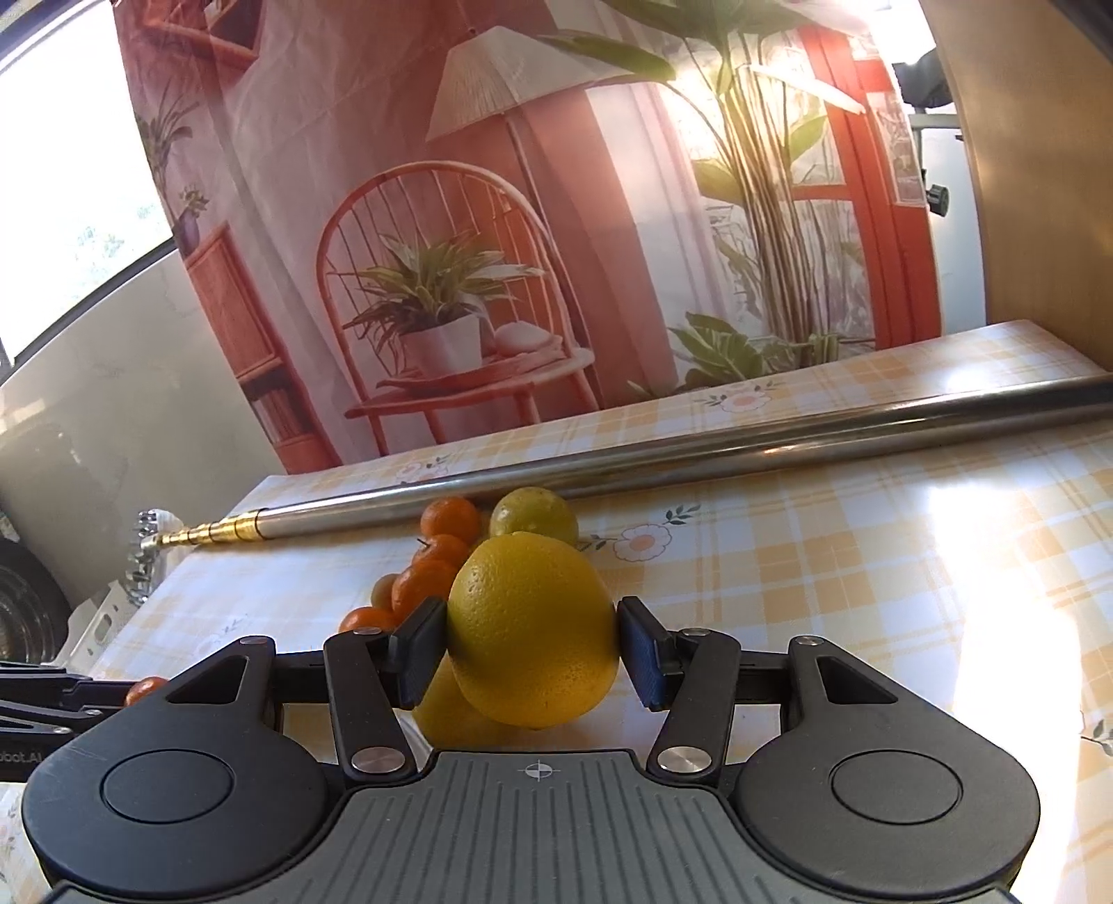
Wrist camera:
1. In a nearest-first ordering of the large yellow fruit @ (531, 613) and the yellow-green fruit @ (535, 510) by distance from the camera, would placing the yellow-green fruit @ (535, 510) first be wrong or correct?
Wrong.
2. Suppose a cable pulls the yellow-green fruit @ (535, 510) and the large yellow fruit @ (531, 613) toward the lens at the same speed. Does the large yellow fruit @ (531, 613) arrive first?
Yes.
